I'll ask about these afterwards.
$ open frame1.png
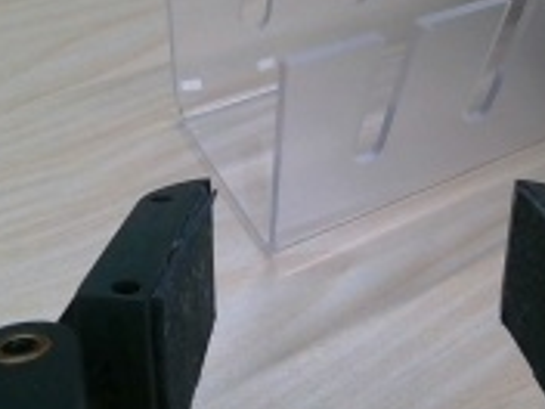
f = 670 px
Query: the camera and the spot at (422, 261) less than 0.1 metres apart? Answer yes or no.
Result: no
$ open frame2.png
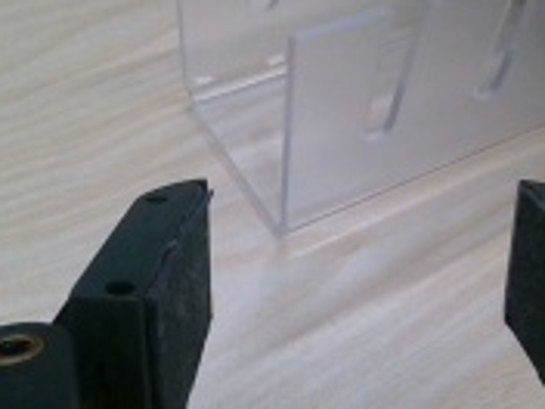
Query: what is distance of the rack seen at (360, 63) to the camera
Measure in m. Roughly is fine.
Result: 0.16 metres
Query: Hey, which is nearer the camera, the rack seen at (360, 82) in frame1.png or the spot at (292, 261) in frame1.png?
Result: the rack seen at (360, 82) in frame1.png
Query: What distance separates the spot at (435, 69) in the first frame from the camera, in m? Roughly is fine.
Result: 0.17 metres
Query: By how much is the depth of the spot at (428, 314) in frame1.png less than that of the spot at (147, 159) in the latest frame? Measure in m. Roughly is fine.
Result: 0.03 metres
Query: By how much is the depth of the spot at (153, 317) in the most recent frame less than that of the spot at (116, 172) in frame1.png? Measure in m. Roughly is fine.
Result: 0.13 metres
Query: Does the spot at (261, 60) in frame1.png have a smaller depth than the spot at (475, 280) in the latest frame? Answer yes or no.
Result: no
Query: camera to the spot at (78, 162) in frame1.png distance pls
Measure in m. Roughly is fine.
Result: 0.21 metres
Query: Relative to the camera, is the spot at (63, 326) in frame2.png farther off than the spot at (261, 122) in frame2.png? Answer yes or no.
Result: no
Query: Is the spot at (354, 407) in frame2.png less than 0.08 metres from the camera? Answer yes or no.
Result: no
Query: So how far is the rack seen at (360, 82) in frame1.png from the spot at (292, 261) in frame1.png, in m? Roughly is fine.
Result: 0.06 metres
